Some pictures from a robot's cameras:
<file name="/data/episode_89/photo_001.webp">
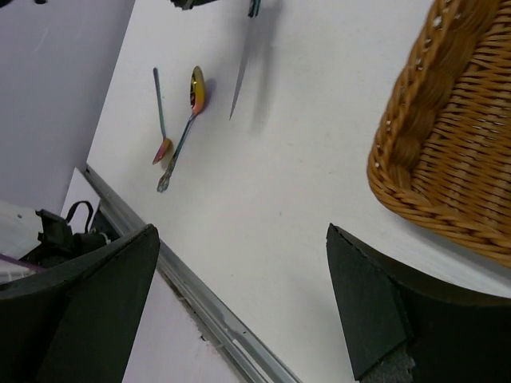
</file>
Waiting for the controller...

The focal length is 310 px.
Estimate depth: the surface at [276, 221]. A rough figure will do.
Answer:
~35 centimeters
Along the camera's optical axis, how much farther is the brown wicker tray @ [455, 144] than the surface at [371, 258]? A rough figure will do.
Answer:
~14 centimeters
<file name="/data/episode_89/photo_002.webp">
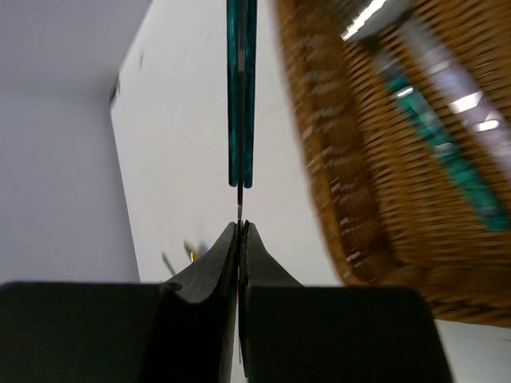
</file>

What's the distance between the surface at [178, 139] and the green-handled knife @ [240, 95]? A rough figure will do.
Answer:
~44 centimeters
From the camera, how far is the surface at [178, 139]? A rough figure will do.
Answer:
~53 centimeters
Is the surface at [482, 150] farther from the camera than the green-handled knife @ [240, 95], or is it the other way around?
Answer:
the surface at [482, 150]
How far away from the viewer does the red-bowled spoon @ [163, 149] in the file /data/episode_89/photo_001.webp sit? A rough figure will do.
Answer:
~50 centimeters
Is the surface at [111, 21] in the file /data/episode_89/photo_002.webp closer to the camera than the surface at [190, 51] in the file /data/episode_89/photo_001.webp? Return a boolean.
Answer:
false
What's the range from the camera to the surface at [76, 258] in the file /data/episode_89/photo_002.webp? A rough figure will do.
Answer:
~75 centimeters
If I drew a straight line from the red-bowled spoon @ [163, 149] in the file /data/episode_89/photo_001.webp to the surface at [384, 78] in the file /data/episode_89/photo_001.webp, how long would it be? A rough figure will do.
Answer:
~34 centimeters
